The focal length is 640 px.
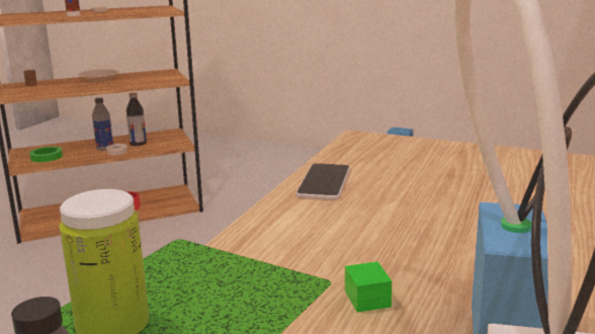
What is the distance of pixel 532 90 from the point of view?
103.22 inches

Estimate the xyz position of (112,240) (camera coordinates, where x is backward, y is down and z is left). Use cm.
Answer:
(-60.8, 6.9, 17.4)

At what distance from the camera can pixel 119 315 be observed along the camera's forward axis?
63.5 cm

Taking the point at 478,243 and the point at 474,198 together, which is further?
the point at 474,198

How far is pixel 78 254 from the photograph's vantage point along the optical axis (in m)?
0.61

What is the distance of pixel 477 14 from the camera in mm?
2613

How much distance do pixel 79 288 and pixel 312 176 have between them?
500 millimetres

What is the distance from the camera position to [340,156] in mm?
1170

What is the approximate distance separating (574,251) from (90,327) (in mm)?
584

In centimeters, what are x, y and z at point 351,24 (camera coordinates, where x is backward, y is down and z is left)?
(-284.8, -64.2, -24.5)

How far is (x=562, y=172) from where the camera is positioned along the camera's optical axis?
1.160ft

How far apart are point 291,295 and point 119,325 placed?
7.51 inches

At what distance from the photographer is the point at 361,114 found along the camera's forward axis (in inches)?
117.00

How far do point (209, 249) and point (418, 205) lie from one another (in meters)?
0.32

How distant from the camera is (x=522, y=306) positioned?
0.56 meters

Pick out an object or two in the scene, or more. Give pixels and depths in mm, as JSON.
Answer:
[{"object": "phone", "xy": [324, 181], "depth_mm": 1030}, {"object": "jar", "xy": [104, 265], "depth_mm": 612}, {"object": "block", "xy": [367, 286], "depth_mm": 682}]
